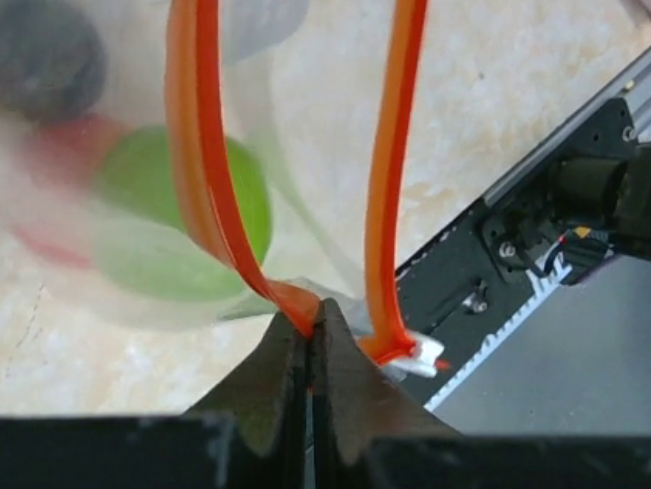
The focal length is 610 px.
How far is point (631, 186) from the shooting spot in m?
0.442

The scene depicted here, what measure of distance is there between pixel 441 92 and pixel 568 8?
0.150 metres

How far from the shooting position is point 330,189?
0.434 meters

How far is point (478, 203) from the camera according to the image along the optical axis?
0.507 meters

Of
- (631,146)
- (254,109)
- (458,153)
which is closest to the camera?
(254,109)

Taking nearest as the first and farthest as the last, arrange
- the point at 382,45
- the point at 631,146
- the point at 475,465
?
the point at 475,465 < the point at 382,45 < the point at 631,146

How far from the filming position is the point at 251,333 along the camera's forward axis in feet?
1.405

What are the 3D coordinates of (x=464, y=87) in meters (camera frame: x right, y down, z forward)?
(0.109, -0.123, 0.474)

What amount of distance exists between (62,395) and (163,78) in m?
0.206

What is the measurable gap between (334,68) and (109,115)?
0.510 ft

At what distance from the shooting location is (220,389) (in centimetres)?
9.1

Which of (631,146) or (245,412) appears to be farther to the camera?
(631,146)

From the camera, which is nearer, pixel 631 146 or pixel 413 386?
pixel 413 386

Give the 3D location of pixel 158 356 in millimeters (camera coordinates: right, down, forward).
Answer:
(-111, 74, 398)

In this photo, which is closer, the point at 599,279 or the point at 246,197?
the point at 246,197

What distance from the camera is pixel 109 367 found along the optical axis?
15.07 inches

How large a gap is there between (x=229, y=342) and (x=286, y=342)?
1.047 ft

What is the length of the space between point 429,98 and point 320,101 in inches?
3.68

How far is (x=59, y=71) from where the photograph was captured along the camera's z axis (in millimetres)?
332

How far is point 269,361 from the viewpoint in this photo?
103 mm

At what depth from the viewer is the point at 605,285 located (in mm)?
613

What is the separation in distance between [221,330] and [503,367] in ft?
0.925

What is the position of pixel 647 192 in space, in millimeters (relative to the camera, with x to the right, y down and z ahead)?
(228, -37, 431)
